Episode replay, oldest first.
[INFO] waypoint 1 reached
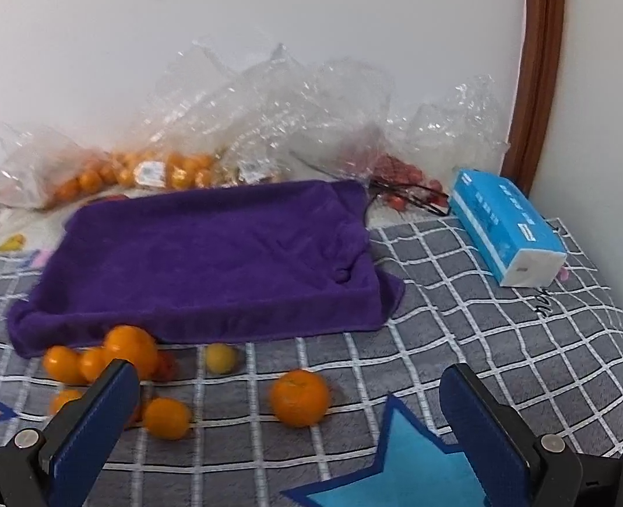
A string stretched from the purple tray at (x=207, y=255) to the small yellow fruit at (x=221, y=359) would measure 14.6 cm.
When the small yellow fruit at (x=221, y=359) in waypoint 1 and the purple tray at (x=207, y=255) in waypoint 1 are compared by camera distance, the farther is the purple tray.
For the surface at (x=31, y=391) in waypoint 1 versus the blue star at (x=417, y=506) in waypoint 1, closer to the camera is the blue star at (x=417, y=506) in waypoint 1.
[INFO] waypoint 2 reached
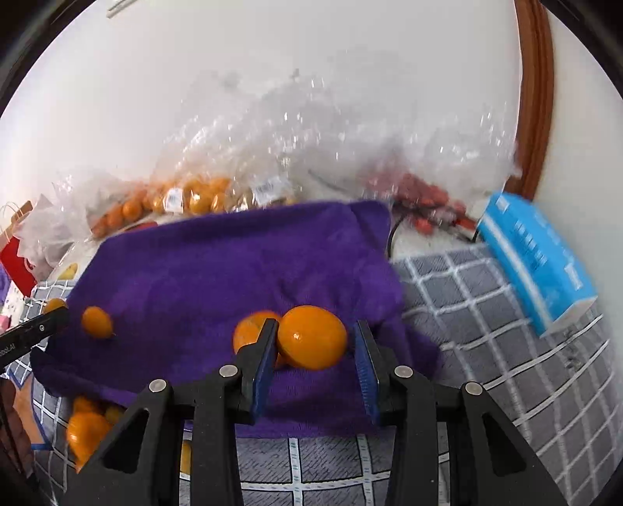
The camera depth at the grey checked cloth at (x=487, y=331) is 15.6 cm.
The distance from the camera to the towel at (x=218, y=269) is 22.9 cm.
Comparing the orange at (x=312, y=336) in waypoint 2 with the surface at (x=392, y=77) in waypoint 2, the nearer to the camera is the orange at (x=312, y=336) in waypoint 2.
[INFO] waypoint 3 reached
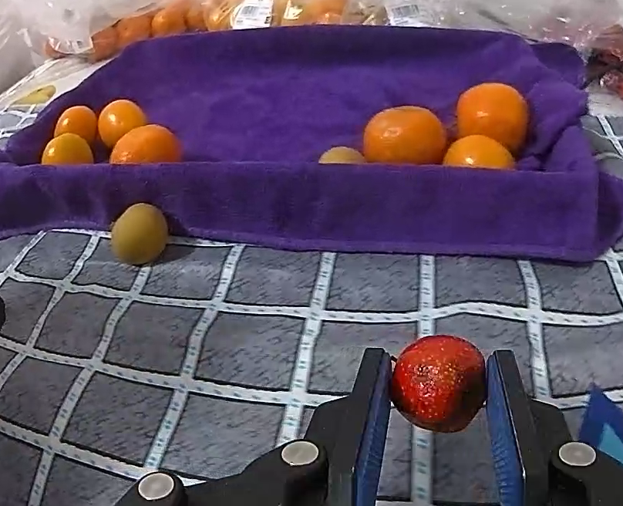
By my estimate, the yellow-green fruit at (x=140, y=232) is 20.5 cm from the camera.
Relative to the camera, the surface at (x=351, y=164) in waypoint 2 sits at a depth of 25.7 cm.
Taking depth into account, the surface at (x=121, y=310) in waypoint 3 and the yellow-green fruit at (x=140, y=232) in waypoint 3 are 3.5 cm apart.
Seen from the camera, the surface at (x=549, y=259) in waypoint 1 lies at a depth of 32.5 cm.
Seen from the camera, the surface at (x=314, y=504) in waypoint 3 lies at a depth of 7.3 cm.
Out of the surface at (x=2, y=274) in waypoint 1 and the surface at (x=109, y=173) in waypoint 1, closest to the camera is the surface at (x=2, y=274) in waypoint 1.
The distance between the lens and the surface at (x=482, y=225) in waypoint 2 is 23.1 cm.
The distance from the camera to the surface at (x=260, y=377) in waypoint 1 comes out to 26.7 cm.
